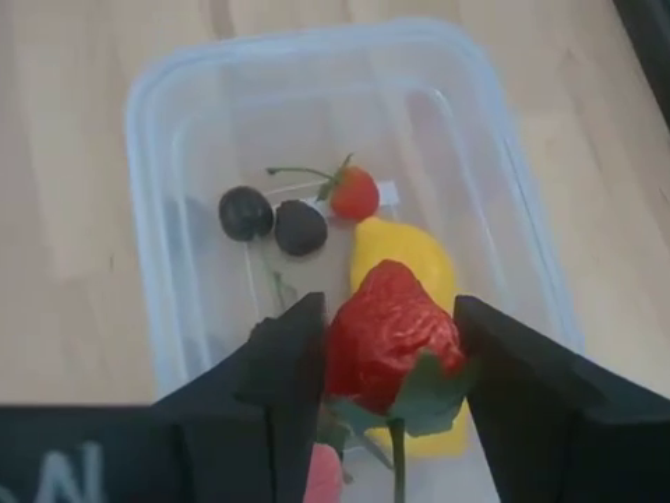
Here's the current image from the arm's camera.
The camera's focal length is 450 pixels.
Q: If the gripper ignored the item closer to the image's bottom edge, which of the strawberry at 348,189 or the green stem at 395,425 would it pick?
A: The strawberry.
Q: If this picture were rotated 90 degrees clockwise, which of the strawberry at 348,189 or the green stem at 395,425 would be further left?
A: The green stem.
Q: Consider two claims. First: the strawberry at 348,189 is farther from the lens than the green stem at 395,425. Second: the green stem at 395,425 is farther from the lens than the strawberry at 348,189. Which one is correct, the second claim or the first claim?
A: The first claim.
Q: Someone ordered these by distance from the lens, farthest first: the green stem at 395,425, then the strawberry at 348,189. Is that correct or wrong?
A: Wrong.
